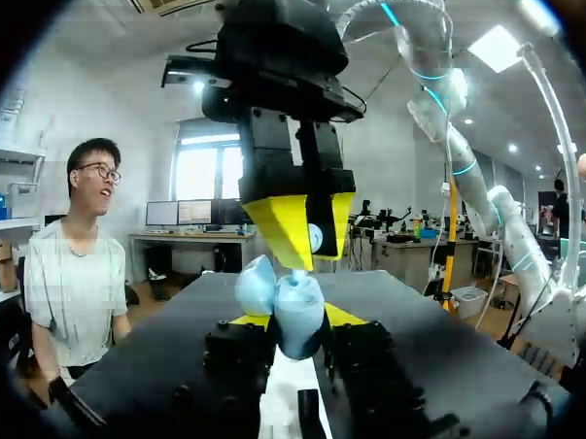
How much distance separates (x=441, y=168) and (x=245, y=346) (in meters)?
3.80

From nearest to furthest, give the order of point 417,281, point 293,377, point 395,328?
point 293,377 < point 395,328 < point 417,281

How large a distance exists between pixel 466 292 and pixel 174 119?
4.38 m

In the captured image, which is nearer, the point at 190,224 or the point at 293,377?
the point at 293,377

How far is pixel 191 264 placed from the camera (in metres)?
2.71

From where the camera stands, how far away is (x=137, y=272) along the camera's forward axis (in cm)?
214.9

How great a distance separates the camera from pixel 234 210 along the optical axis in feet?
8.07

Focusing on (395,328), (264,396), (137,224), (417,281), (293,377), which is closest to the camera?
(264,396)

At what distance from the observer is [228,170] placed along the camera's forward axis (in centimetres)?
291.2

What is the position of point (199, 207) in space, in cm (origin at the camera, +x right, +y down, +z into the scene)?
(-118.8, -16.3, 241.7)

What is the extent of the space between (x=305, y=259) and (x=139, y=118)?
3.26 m

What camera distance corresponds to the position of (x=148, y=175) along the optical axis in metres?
2.41

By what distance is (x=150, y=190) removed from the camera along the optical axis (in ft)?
8.13

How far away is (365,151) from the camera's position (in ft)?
9.12

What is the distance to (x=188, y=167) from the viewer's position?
2.87 m

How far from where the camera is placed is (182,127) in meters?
2.75

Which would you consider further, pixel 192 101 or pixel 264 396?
pixel 192 101

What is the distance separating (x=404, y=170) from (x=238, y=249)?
2633 millimetres

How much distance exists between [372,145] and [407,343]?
3016 mm

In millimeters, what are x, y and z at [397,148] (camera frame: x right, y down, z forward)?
(1630, -1136, 2765)

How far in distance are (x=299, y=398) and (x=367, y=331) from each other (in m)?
0.14

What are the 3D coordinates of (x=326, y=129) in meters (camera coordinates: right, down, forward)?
(0.026, -0.073, 0.153)
